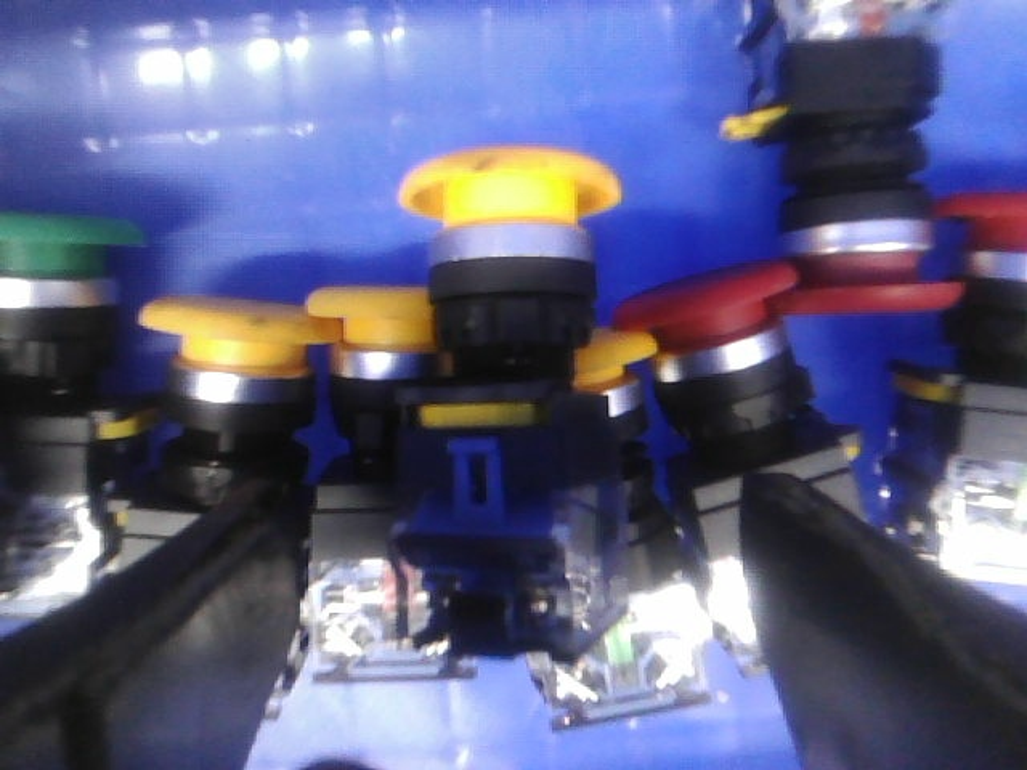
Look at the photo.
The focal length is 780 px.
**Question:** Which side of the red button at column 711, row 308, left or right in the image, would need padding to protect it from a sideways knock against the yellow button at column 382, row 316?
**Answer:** Left.

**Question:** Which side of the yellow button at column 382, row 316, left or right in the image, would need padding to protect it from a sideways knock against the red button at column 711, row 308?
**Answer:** Right.

